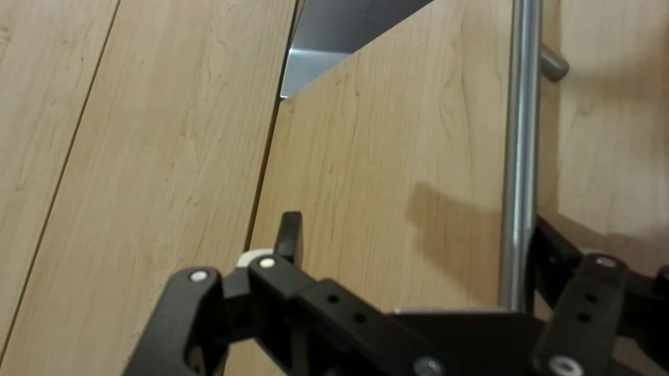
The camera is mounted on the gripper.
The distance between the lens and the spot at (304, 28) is 49.3 cm.
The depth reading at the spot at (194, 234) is 44.1 cm.
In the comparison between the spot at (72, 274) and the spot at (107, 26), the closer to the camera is the spot at (72, 274).
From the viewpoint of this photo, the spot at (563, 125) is 42.4 cm away.
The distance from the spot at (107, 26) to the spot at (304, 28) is 28.5 cm.
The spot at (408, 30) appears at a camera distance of 48.1 cm.
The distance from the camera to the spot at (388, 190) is 42.8 cm.
